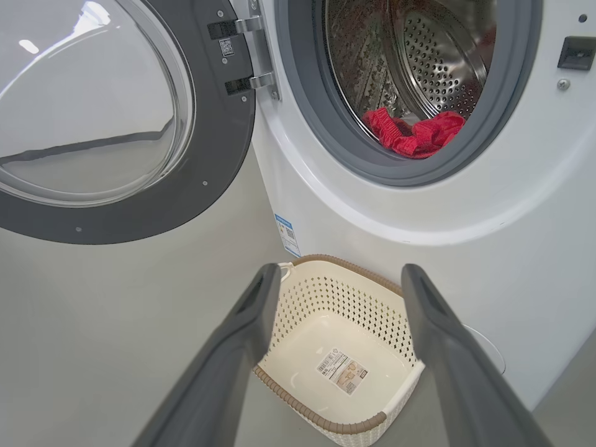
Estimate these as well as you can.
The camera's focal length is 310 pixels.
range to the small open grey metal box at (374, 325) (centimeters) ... no small open grey metal box in view
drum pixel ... (430, 56)
